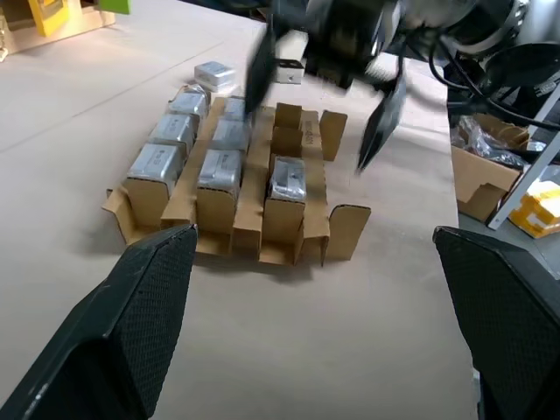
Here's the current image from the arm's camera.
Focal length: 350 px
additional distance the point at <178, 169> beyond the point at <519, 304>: 0.17 metres
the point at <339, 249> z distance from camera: 0.24 metres
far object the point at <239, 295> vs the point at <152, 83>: The point at <152, 83>
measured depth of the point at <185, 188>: 0.23 metres
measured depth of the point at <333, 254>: 0.25 metres
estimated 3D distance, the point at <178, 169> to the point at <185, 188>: 0.02 metres
